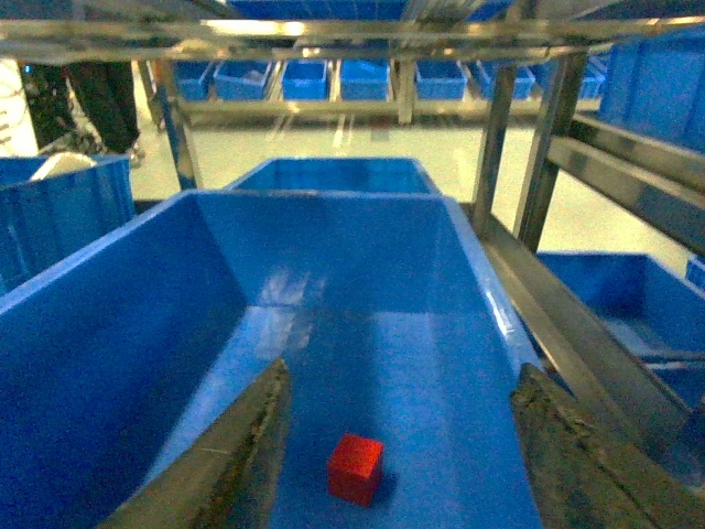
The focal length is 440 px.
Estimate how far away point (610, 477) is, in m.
0.067
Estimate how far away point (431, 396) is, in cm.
46.9
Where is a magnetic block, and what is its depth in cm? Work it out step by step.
Location: (355, 468)
Edges: (345, 499), (365, 437)
Size in the image = sqrt((365 - 345)^2 + (499 - 437)^2) = 65 px
Real size ≈ 5.0 cm
Depth = focal length * real size / size in the image = 440 * 5.0 / 65 = 33.8 cm
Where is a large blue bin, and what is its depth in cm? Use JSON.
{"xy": [331, 276], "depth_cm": 61.0}
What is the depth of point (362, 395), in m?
0.475
